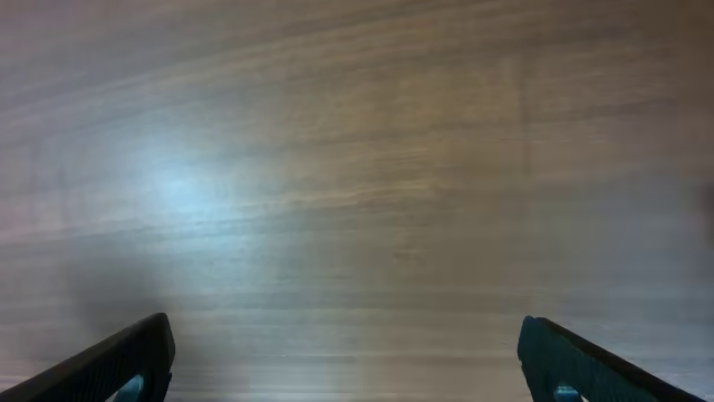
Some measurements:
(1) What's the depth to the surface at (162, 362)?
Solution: 8.9 cm, roughly.
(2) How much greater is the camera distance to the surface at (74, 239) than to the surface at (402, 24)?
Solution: Around 5.8 cm deeper.
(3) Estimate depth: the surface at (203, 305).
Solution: I'd estimate 31.8 cm.
